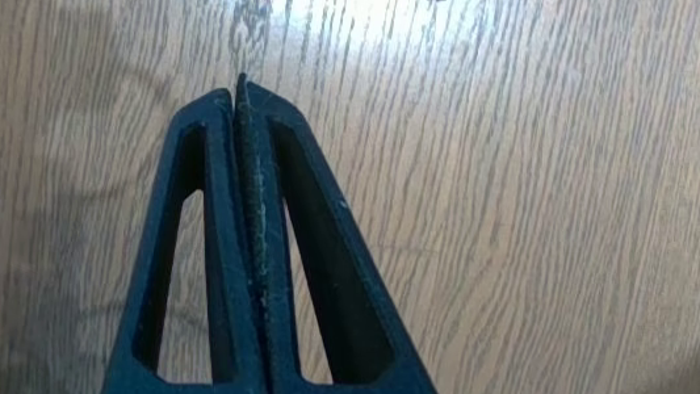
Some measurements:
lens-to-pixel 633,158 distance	568 mm
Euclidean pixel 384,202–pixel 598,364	184 mm
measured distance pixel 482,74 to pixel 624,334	200 mm
